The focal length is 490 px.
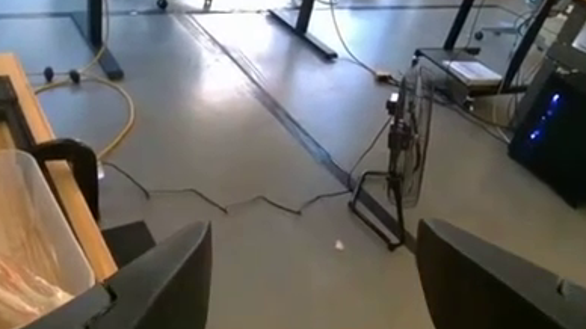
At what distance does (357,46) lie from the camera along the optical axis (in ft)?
11.32

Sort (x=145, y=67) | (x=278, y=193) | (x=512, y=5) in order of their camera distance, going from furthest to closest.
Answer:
(x=512, y=5) → (x=145, y=67) → (x=278, y=193)

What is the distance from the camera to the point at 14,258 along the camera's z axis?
426 millimetres

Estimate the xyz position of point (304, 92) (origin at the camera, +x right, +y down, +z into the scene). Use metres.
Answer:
(0.061, -0.400, 2.718)

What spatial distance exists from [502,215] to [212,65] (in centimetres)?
167.7

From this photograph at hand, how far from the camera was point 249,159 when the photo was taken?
2.10 meters

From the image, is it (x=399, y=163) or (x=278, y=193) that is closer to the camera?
(x=399, y=163)

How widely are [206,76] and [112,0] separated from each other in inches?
43.13

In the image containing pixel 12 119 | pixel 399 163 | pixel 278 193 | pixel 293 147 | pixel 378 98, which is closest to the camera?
pixel 12 119

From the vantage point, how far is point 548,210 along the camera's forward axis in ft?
7.73

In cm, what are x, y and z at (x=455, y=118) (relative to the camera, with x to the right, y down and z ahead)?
(95.6, -27.3, 291.1)

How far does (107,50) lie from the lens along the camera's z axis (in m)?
2.56

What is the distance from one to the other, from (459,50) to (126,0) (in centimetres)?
230.8

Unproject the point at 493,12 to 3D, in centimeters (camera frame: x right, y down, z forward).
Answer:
(185.4, -141.0, 454.7)

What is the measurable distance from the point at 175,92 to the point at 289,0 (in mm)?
1814

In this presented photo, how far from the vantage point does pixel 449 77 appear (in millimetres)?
3023

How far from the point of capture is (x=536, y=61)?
325.8 centimetres

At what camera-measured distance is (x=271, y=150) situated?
220.6 cm

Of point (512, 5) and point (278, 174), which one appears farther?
point (512, 5)

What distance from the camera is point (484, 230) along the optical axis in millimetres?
2101

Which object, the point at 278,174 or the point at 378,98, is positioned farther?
the point at 378,98

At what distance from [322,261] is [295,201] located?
0.31m

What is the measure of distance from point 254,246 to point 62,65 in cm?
142.0
